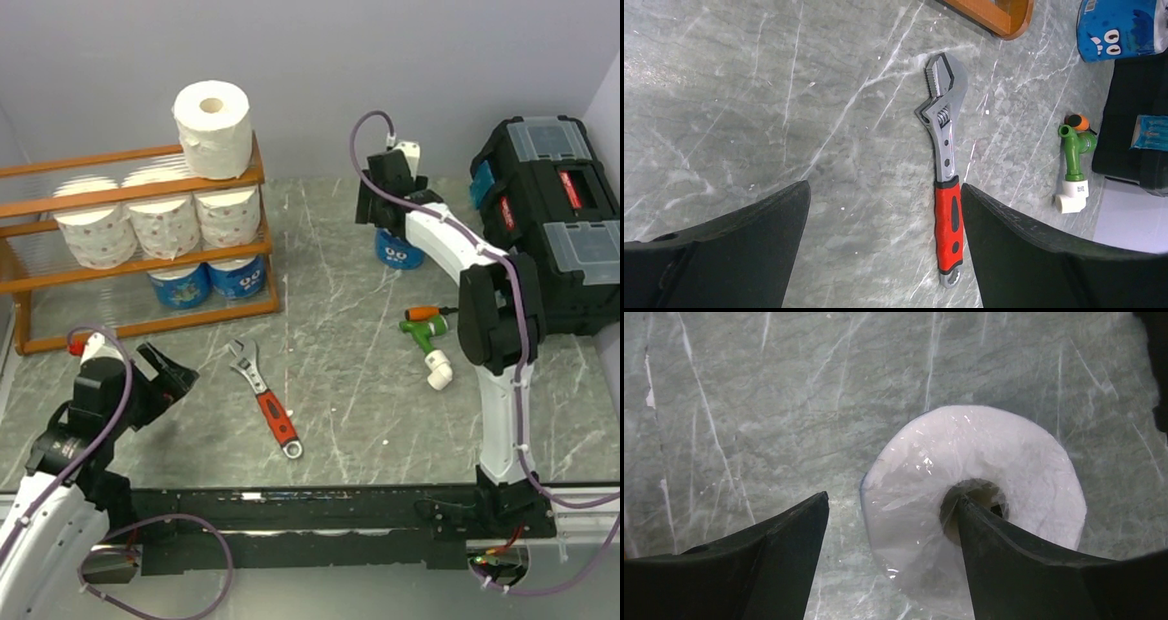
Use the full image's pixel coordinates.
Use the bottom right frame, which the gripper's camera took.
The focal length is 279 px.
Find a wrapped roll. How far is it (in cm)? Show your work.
Pixel: (1008, 466)
Edge pixels: (877, 563), (1058, 441)
Apparent span = √((1058 − 877)² + (563 − 441)²) = 218 px
True span ≈ 11.8 cm
Depth = focal length × true span ÷ apparent span = 279 × 11.8 ÷ 218 = 15.1 cm
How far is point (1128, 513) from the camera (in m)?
0.238
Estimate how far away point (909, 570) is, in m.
0.149
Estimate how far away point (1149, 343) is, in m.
0.239
